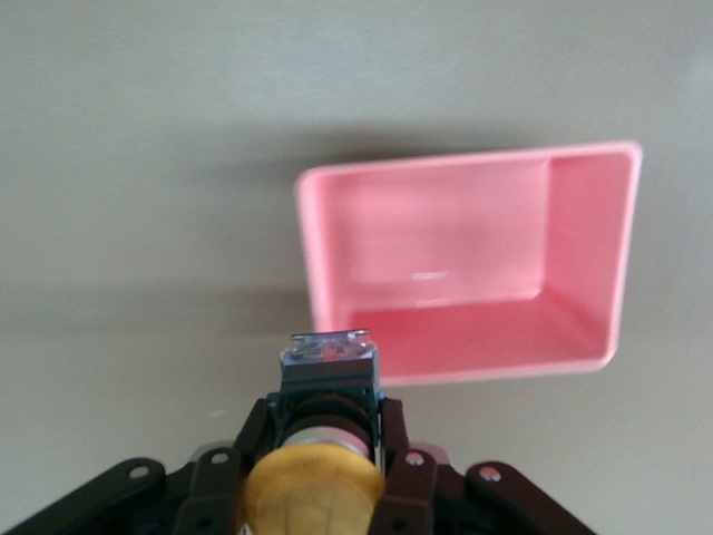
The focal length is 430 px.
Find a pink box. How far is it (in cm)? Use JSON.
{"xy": [479, 264], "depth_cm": 26.8}
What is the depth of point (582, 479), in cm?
33.1
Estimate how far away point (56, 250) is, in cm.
26.3
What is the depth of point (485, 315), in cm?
26.4
